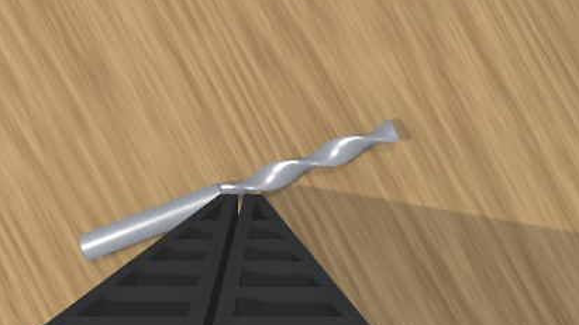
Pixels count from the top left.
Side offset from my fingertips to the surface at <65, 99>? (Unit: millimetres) left 33
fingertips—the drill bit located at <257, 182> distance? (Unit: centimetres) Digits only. 0.7
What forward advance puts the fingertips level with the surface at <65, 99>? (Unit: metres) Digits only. 0.015
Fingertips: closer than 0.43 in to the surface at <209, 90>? No
